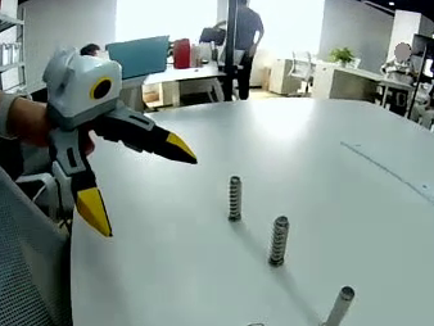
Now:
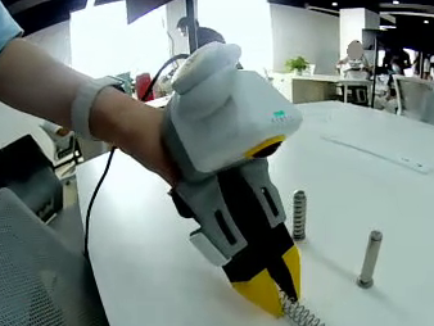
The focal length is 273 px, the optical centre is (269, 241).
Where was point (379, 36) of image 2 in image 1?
[430, 44]
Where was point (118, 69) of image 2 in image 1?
[157, 33]
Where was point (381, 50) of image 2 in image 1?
[430, 59]
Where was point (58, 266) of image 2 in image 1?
[37, 246]
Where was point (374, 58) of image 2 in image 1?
[420, 65]
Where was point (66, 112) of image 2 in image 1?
moved
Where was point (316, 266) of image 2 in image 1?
[286, 298]
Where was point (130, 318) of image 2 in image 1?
[94, 314]
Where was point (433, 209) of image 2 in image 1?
out of view
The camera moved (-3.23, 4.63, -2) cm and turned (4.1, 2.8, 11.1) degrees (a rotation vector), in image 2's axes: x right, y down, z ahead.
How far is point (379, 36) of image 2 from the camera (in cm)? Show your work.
In image 1: (430, 44)
Lens distortion: too large to triangulate
Depth ≈ 246.4 cm
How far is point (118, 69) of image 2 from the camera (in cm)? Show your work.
In image 1: (157, 33)
Lens distortion: too large to triangulate
Depth ≈ 292.6 cm
